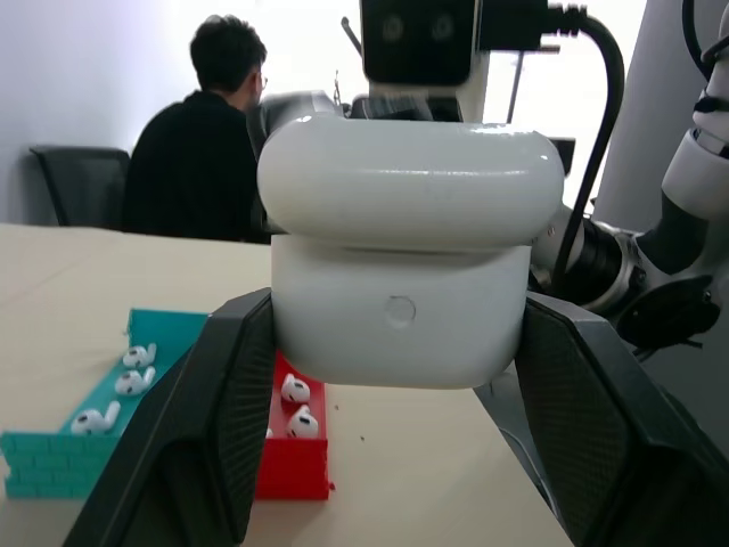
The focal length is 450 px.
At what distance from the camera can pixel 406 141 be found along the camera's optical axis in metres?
0.074

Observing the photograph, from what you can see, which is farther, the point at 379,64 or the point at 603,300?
the point at 603,300

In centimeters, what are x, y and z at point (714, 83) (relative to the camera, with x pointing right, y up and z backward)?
(20.5, 11.4, -25.9)

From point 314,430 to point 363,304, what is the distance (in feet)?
0.569

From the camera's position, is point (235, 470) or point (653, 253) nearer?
point (235, 470)

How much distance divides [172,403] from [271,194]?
0.036 m

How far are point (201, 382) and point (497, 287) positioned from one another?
5.3 cm

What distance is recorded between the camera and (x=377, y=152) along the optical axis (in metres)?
0.073

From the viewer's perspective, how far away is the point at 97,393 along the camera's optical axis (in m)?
0.281

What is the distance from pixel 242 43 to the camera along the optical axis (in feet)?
3.079

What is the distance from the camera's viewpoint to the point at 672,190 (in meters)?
0.297

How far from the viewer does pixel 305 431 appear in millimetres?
231

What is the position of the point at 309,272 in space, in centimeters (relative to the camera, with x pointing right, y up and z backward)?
(-1.0, 0.1, -8.4)

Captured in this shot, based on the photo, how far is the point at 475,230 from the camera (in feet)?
0.244

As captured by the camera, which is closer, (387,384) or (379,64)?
(387,384)

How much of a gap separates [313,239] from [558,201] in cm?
4.3

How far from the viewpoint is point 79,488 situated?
0.196 metres
